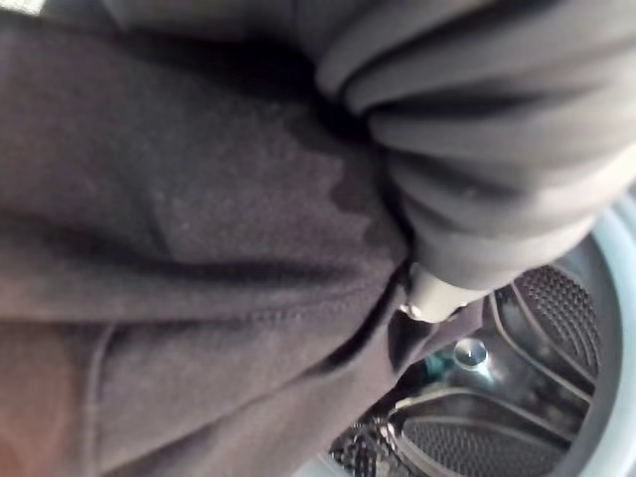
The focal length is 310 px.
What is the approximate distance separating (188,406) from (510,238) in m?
0.07

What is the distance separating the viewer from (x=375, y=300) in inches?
3.22

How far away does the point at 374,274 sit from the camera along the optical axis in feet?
0.26

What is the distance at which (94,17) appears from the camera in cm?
5.9

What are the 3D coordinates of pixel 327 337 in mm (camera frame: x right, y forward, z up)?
(1, 76, -20)

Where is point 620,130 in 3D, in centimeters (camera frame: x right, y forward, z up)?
(4.5, 4.7, 1.9)

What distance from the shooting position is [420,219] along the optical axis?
0.07 m

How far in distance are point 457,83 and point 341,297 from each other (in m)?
0.05

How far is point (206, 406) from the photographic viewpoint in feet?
0.22

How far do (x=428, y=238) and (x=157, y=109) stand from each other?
6.3 centimetres

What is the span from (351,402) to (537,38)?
101 mm

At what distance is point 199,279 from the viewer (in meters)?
0.06

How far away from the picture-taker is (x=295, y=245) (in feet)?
0.24

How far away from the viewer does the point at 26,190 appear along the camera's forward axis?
0.176ft

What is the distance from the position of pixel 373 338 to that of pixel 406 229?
3.3 cm

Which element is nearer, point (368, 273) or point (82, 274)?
point (82, 274)

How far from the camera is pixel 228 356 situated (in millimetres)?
67

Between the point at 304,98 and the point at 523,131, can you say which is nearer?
the point at 523,131

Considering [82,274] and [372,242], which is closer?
[82,274]

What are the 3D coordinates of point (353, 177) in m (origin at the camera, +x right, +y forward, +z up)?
(0.007, 0.075, 0.019)
